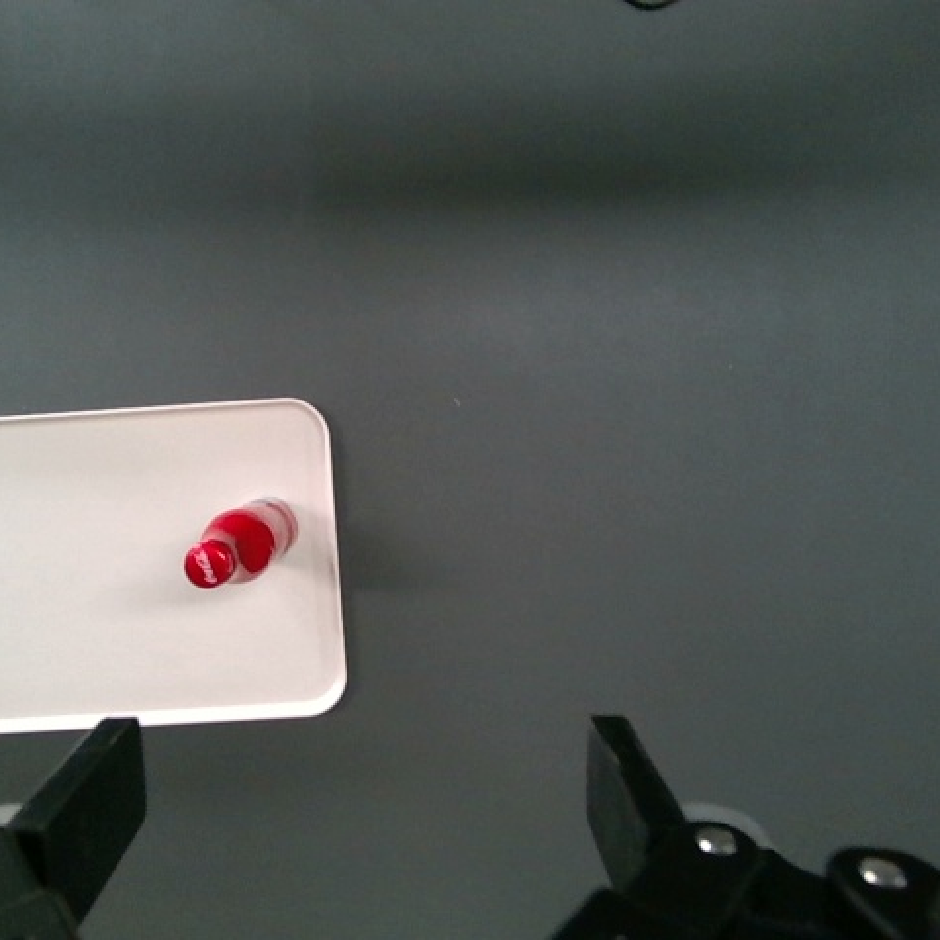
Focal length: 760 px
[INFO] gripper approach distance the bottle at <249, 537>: 33.1 centimeters
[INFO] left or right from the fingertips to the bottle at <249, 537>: left
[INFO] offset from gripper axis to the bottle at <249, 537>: 9.2 centimeters to the left, 3.2 centimeters down
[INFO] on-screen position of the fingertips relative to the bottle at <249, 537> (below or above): below
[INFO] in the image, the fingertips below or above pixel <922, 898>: above
